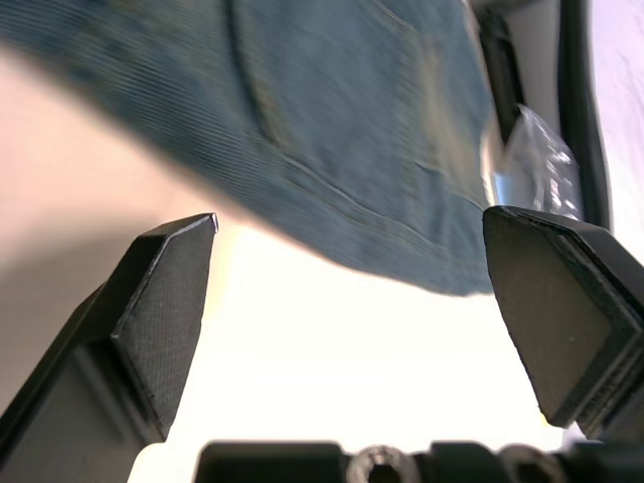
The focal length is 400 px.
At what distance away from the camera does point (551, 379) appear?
73mm

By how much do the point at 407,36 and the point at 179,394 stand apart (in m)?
0.26

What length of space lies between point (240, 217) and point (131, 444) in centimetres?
7.6

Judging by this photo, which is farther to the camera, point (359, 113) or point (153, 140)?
point (359, 113)

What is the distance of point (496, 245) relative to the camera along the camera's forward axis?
0.314 feet

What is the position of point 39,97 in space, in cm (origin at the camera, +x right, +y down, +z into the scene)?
(-6.5, -3.2, 8.9)

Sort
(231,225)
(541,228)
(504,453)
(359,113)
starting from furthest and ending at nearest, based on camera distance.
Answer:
(359,113) → (231,225) → (541,228) → (504,453)

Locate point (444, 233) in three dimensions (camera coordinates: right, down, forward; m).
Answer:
(0.081, -0.003, 0.268)

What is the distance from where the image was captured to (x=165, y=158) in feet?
0.36

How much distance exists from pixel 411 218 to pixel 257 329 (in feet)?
0.44

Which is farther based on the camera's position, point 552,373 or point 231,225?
point 231,225

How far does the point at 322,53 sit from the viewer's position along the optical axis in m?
0.18

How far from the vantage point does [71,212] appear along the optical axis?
9.3 cm

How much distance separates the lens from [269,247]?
0.463 feet

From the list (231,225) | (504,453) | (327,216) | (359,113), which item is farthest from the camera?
(359,113)

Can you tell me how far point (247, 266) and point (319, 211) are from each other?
42 mm

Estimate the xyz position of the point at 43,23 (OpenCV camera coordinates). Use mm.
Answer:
(-62, -47, 86)

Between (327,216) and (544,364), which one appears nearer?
(544,364)

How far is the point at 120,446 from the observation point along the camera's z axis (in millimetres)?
63

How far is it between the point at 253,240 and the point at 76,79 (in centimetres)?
6.7

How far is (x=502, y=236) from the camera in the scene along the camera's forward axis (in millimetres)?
93

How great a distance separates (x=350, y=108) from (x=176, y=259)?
0.15 meters

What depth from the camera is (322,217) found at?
6.41 inches
